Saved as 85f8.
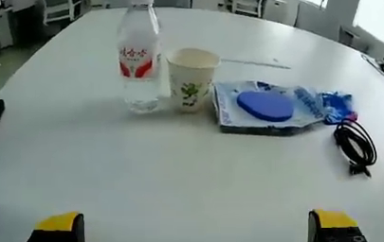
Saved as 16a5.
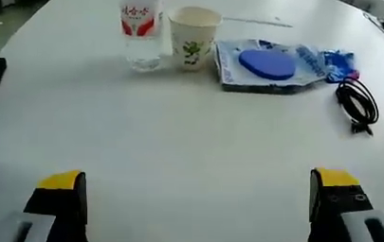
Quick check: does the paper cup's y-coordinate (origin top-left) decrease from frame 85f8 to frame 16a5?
Yes
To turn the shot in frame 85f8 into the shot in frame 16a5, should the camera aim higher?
No
